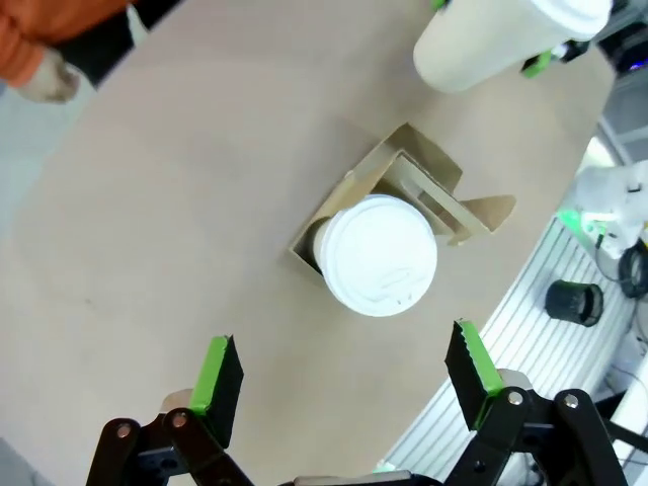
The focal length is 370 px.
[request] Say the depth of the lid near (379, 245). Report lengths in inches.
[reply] 10.6 inches
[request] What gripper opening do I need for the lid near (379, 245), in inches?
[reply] 3.5 inches
